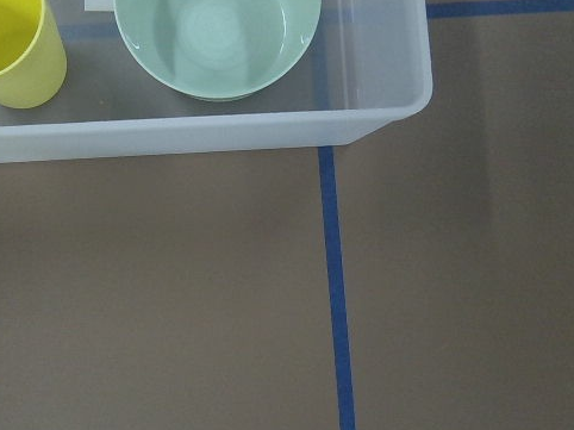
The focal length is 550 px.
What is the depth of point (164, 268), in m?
0.356
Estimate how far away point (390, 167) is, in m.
0.363
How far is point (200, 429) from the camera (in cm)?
35.2
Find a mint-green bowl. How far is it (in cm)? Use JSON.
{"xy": [217, 26], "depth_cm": 36.2}
